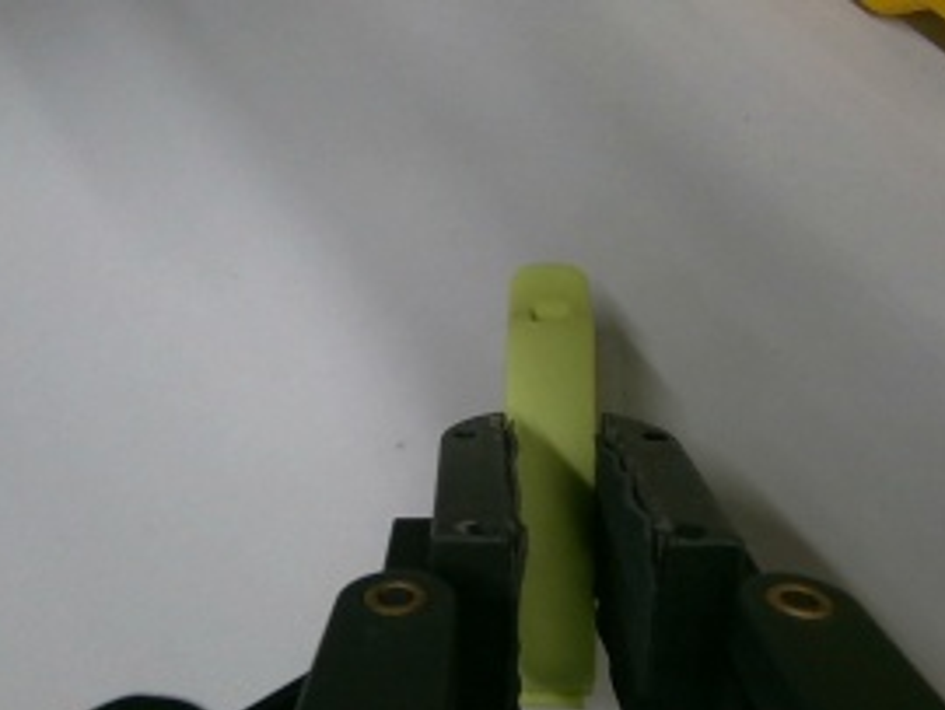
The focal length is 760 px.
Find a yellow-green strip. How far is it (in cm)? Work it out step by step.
Pixel: (551, 316)
Endpoints: (553, 267), (553, 704)
Span in the image = 704 − 267 = 437 px
Real span ≈ 5.6 cm
Depth = focal length × real span / span in the image = 760 × 5.6 / 437 = 9.7 cm
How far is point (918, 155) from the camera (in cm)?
14.1
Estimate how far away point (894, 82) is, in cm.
14.7
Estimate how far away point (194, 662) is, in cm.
13.2
